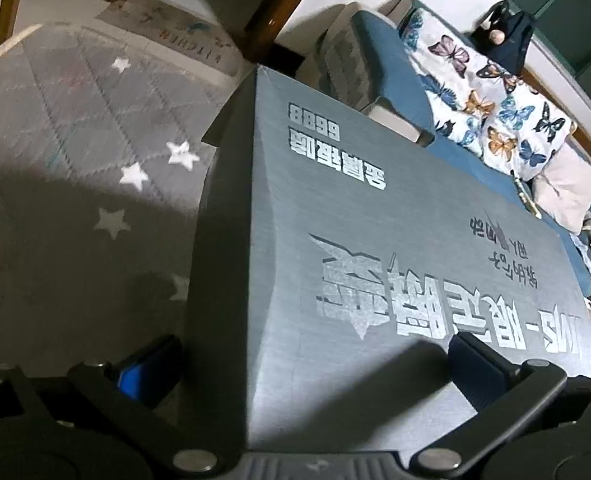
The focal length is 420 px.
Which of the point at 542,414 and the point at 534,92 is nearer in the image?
the point at 542,414

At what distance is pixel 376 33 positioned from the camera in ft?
4.34

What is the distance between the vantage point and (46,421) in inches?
2.48

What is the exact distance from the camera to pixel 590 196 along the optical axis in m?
2.14

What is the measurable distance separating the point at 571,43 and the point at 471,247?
3231 millimetres

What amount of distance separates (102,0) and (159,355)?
6.581 feet

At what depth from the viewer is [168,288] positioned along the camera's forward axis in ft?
0.80

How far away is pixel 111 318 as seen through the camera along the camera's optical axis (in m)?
0.21

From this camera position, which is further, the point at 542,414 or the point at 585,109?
the point at 585,109

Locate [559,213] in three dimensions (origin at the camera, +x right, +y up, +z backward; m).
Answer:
(1.524, 0.158, -2.078)

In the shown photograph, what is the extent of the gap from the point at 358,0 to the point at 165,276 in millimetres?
1793

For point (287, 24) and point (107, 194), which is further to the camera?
point (287, 24)

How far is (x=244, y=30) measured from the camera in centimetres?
197.3

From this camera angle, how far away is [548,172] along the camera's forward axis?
79.80 inches

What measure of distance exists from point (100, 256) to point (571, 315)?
283 mm

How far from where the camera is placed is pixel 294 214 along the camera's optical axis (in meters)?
0.12

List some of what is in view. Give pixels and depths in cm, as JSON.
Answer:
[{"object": "star-quilted worktop", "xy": [28, 180], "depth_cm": 22.6}]

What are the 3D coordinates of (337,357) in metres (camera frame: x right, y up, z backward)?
(0.011, -0.032, -0.112)
